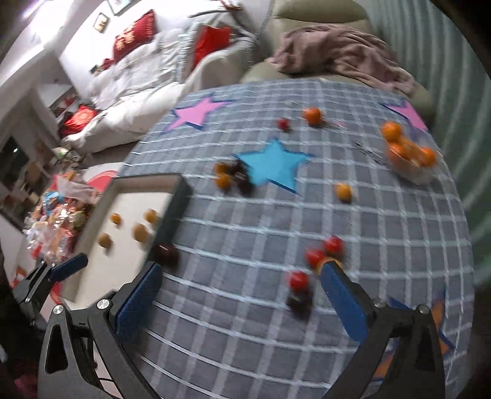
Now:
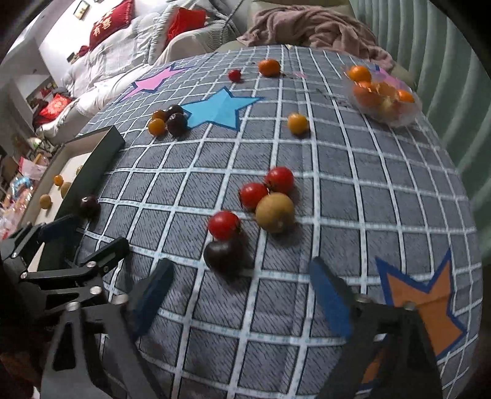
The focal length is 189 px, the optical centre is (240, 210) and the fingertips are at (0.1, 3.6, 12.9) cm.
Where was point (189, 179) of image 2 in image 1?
[262, 238]
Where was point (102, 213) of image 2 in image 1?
[182, 259]
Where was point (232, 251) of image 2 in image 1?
[306, 299]
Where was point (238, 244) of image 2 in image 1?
[308, 293]
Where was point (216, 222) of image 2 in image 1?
[294, 280]
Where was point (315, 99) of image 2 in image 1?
[355, 157]
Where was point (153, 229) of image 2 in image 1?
[239, 279]
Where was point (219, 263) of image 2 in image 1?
[296, 306]
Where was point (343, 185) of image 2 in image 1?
[376, 246]
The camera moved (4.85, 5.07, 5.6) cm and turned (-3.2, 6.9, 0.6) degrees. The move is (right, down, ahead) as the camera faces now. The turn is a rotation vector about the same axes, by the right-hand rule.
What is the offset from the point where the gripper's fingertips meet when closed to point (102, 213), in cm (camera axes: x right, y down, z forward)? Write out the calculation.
Same point in image 1: (182, 259)
Lens distortion: too large to triangulate
Estimated depth: about 16.9 cm
Right of the camera: about -15.3 cm
Down from the camera: about 0.3 cm
Offset = (right, down, depth) - fingertips = (-15.3, 0.3, 16.9) - (0.1, 3.6, 12.9) = (-15.4, -3.3, 4.0) cm
Would closing now pinch that exact spot? no
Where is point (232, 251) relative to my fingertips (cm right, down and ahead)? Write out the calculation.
Same point in image 1: (306, 299)
Lens distortion: too large to triangulate
Estimated depth: about 11.1 cm
Right of the camera = (x - centre x) * depth / focal length = (232 - 240) * 11.1 / 189 = -0.5 cm
Down from the camera = (y - centre y) * depth / focal length = (251 - 210) * 11.1 / 189 = 2.4 cm
Offset = (right, down, depth) - fingertips = (-0.5, 2.4, 11.1) - (0.1, 3.6, 12.9) = (-0.6, -1.2, -1.8) cm
Would closing now pinch that exact spot? maybe
